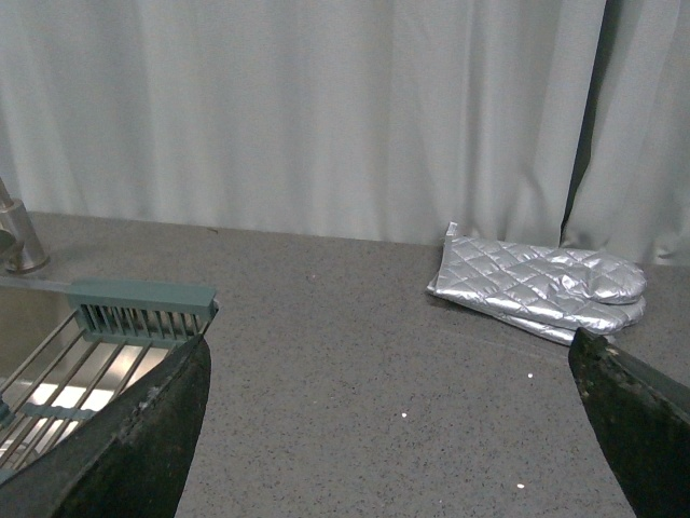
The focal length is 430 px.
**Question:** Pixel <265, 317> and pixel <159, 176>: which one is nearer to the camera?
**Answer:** pixel <265, 317>

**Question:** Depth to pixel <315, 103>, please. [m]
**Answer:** 0.585

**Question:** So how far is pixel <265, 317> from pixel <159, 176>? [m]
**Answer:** 0.321

